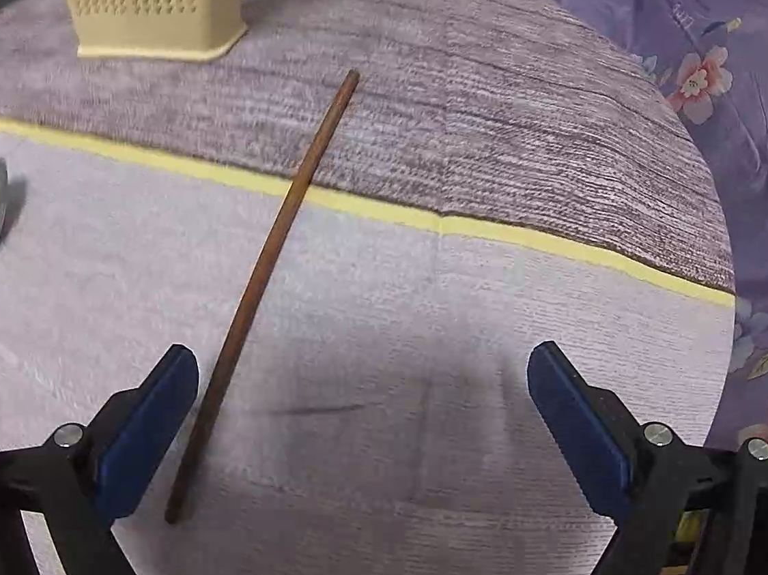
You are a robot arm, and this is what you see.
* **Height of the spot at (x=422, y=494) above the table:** 0.0cm
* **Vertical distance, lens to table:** 13.4cm
